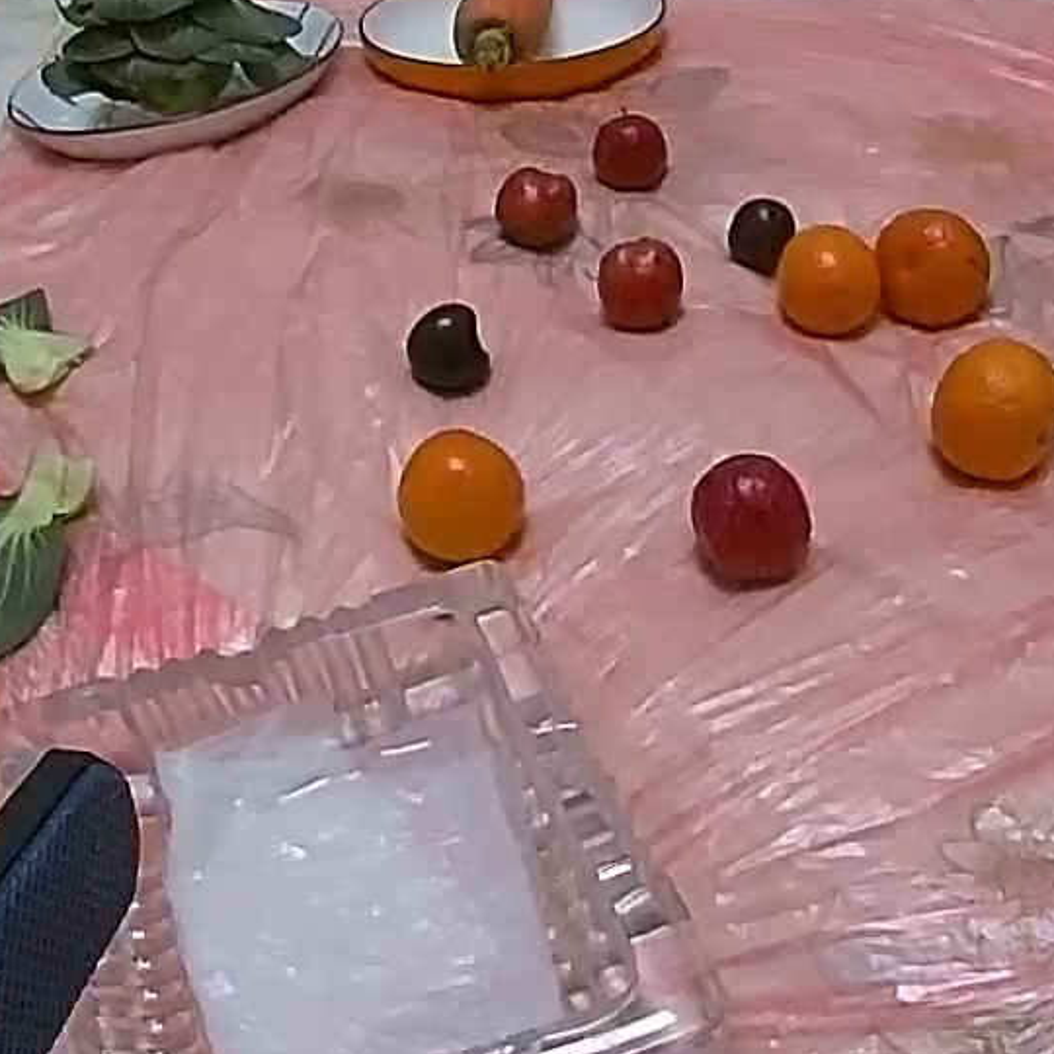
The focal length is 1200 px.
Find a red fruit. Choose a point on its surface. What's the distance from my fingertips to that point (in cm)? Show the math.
Where the fingertips would meet: at (632, 727), depth ≈ 13.1 cm
Red fruit: at (750, 518), depth ≈ 32.4 cm
Forward = object depth − fingertip depth = 32.4 − 13.1 = 19.3 cm
Right of the fingertips ≈ 3.2 cm
Down from the fingertips ≈ -0.7 cm
Distance = √(forward² + right² + down²) = √(19.3² + 3.2² + (-0.7)²) = 19.6 cm
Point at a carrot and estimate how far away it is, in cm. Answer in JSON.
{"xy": [516, 16], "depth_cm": 58.1}
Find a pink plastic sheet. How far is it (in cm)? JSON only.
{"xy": [1023, 660], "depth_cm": 29.6}
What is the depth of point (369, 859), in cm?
27.1
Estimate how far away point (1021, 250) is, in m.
0.47
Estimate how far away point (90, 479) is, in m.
0.36
